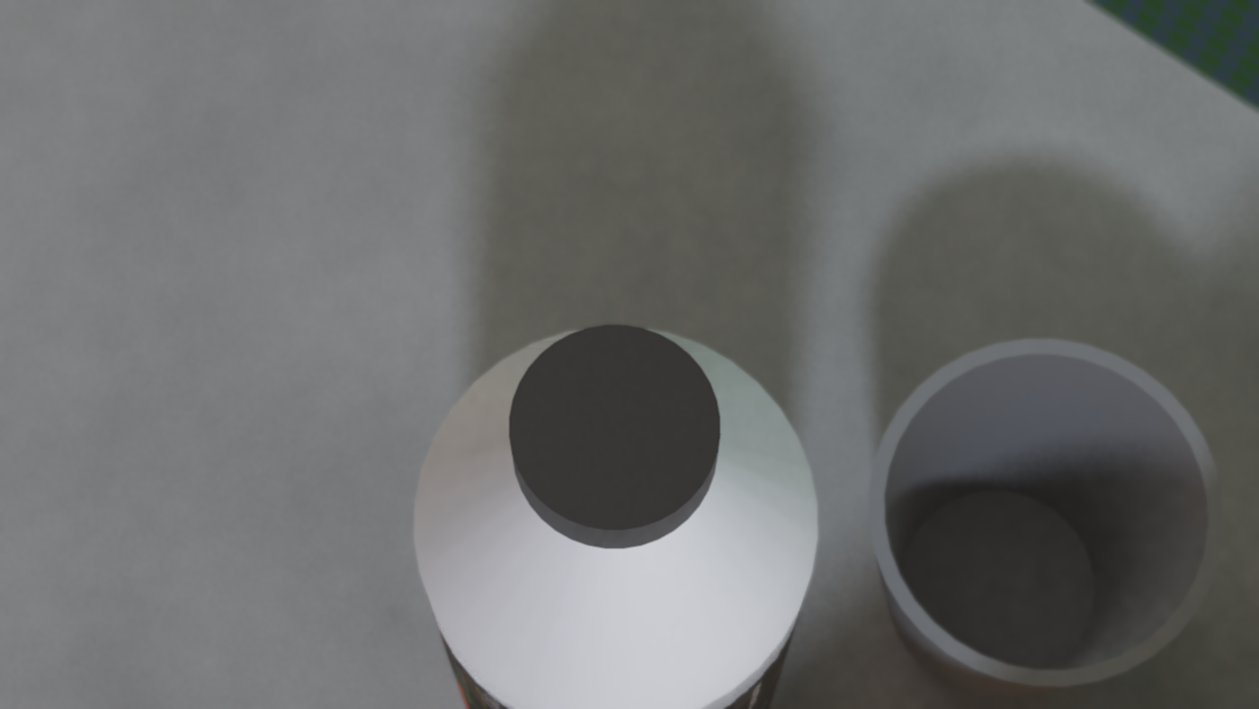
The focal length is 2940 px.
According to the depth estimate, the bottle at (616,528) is 41.2 cm from the camera.
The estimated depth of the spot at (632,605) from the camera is 44.5 cm.
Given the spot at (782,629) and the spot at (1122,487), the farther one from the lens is the spot at (1122,487).
